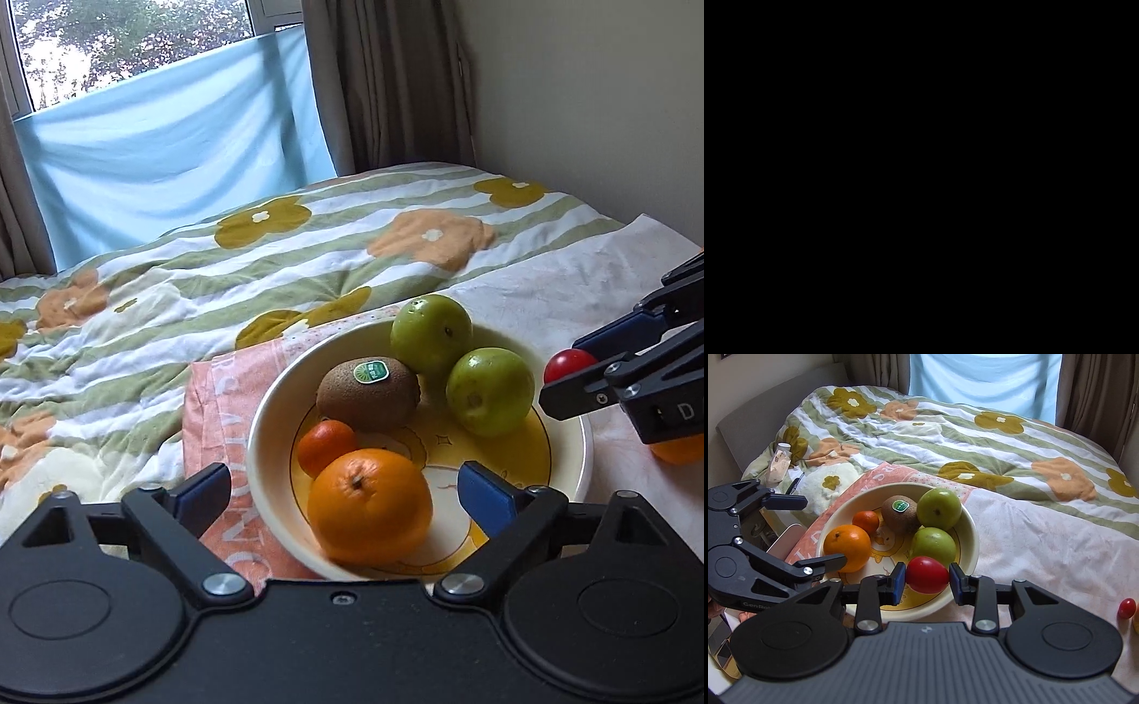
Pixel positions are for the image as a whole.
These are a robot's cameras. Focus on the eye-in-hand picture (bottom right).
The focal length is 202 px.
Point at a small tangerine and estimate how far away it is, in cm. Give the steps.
Position in the image: (866, 521)
Edge pixels: (855, 513), (878, 528)
Span in pixels = √((878 − 855)² + (528 − 513)²) = 27 px
Actual span ≈ 3.6 cm
Distance from the camera = focal length × actual span / span in pixels = 202 × 3.6 / 27 = 26.9 cm
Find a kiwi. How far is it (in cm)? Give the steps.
Position in the image: (900, 515)
Edge pixels: (896, 495), (904, 535)
Span in pixels = √((904 − 896)² + (535 − 495)²) = 41 px
Actual span ≈ 5.4 cm
Distance from the camera = focal length × actual span / span in pixels = 202 × 5.4 / 41 = 26.6 cm
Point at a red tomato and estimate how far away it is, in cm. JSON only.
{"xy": [927, 574], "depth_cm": 13.3}
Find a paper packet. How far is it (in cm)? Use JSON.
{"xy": [779, 467], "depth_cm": 69.6}
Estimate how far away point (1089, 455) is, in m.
0.723
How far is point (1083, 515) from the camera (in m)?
0.509
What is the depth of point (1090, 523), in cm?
27.6
